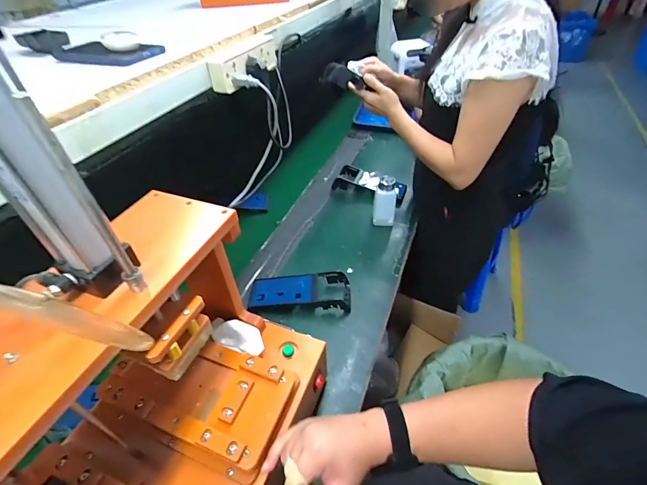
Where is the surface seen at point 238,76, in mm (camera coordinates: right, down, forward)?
(-140, -274, 561)

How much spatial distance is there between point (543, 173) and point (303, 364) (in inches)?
43.79

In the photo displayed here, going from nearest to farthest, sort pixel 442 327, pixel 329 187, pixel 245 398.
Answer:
pixel 245 398, pixel 329 187, pixel 442 327

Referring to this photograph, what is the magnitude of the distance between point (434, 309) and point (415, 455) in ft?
2.568

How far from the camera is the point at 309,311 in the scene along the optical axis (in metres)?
0.716

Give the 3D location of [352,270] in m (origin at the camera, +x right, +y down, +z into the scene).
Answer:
(0.068, 0.066, 0.790)

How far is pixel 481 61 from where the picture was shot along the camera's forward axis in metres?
0.601

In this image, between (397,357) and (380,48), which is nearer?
(397,357)

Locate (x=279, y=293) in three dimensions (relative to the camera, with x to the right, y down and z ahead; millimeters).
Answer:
(-94, 108, 721)

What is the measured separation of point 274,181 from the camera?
1394 millimetres

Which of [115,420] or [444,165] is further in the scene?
[444,165]

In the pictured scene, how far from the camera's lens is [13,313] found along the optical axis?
28.8 centimetres

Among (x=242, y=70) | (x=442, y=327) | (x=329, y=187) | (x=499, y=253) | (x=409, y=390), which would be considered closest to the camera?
(x=242, y=70)

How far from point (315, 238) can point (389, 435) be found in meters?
0.537

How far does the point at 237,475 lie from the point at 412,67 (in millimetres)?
1524

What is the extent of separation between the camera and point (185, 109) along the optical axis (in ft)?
5.353

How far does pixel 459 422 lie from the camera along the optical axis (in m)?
0.394

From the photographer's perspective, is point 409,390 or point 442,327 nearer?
point 409,390

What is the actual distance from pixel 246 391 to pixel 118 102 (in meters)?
0.393

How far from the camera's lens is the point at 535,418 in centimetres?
36.3

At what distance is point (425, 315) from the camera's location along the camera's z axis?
1156 millimetres

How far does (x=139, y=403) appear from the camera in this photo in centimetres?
42.5

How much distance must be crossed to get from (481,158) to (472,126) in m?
0.066
